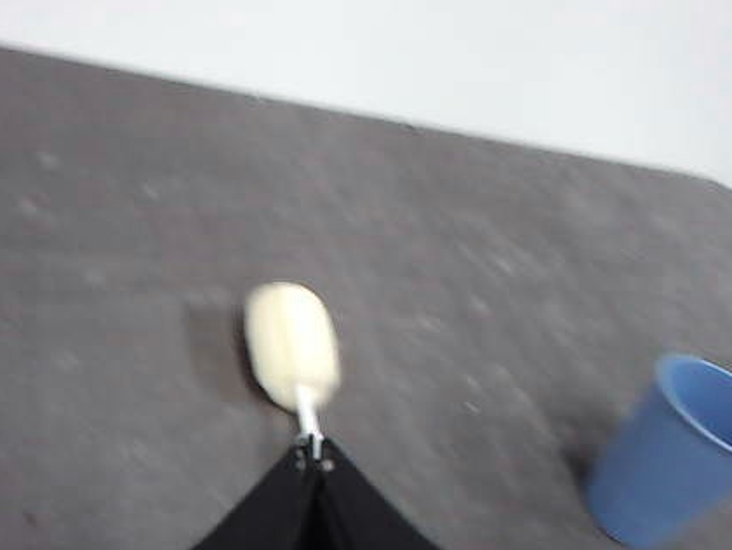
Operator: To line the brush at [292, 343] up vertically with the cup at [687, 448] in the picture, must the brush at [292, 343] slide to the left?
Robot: No.
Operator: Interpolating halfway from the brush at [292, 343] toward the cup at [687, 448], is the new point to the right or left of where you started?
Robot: Right.
